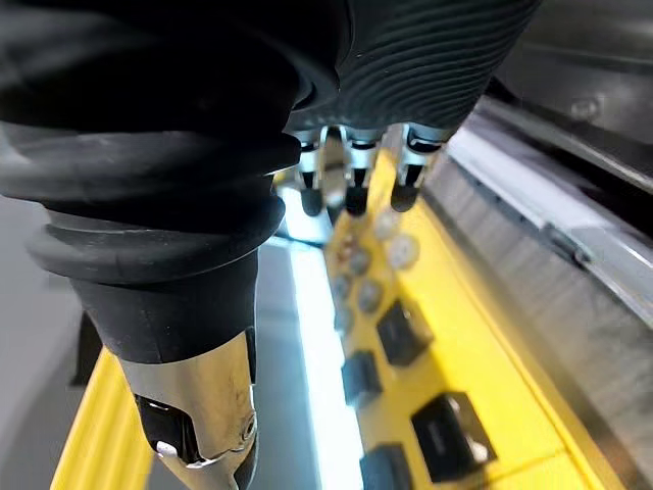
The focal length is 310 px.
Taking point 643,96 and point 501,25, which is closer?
point 501,25

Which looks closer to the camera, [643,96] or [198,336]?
[198,336]

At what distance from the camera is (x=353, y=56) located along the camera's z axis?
0.235 ft

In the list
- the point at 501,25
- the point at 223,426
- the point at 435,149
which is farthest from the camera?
the point at 435,149

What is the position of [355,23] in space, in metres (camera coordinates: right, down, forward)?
(0.008, -0.048, 0.063)

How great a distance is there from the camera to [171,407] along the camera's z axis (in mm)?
84

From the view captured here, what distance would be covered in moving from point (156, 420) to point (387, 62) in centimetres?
11.3

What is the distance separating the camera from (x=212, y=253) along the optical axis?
2.40 inches

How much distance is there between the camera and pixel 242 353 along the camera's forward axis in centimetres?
8.9

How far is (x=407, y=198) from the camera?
183 mm

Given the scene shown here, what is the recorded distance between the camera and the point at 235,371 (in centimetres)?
8.8

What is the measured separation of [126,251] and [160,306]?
0.016 m

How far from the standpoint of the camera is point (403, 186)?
178 mm

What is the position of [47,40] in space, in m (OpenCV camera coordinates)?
(-0.035, -0.028, 0.039)

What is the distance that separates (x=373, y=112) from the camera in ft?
0.307

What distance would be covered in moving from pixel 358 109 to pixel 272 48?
1.88 inches

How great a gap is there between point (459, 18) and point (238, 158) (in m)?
0.059

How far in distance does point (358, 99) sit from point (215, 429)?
0.106 m

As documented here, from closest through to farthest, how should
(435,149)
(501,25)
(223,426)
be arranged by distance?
1. (501,25)
2. (223,426)
3. (435,149)

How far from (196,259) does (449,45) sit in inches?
2.95

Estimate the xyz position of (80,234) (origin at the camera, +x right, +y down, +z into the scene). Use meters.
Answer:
(-0.044, -0.004, 0.057)

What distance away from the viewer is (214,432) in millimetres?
93

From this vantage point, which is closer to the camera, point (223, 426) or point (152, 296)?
point (152, 296)
